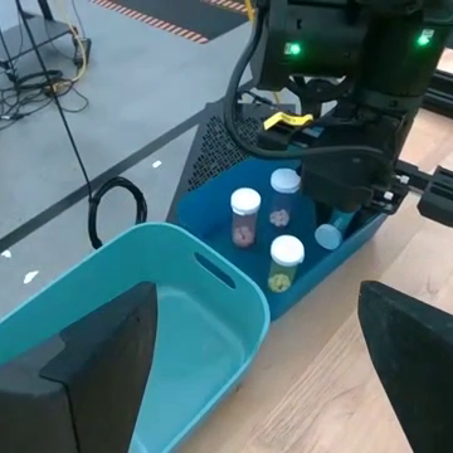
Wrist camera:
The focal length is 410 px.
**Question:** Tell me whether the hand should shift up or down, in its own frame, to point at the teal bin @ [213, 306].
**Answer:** It's down.

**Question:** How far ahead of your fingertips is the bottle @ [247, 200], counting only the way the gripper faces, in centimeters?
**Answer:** 26.0 centimeters or so.

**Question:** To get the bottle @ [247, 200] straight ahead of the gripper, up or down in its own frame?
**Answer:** It's down in the gripper's frame.

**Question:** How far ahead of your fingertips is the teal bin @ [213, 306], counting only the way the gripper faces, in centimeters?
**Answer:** 21.5 centimeters or so.

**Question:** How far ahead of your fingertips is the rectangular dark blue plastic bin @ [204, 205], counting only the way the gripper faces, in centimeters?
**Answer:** 26.1 centimeters or so.

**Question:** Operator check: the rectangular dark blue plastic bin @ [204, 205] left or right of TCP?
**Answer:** Left, I think.

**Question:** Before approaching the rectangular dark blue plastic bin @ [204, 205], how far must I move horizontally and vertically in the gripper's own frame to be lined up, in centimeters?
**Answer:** Shift 2.8 centimeters left and 5.1 centimeters down.

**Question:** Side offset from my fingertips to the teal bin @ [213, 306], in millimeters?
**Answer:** That's 20 millimeters left.

